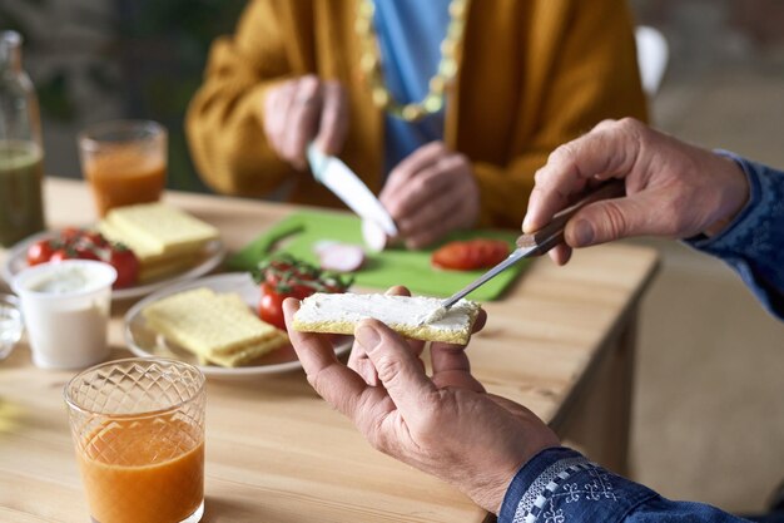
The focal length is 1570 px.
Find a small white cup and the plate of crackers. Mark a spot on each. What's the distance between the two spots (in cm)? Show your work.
Small white cup: pixel (67, 311), depth: about 124.3 cm
Plate of crackers: pixel (212, 327), depth: about 124.9 cm
Difference in the image plane: about 11.5 cm
Depth difference = 124.9 - 124.3 = 0.6 cm
Distance = sqrt(difference in the image plane^2 + depth difference^2) = sqrt(11.5^2 + 0.6^2) = 11.5 cm
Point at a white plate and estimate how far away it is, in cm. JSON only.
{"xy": [168, 348], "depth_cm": 126.4}
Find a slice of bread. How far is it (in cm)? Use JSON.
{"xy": [387, 314], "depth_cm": 109.0}
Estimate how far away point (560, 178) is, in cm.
118.7
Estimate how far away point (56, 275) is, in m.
1.279
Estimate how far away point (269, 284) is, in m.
1.289
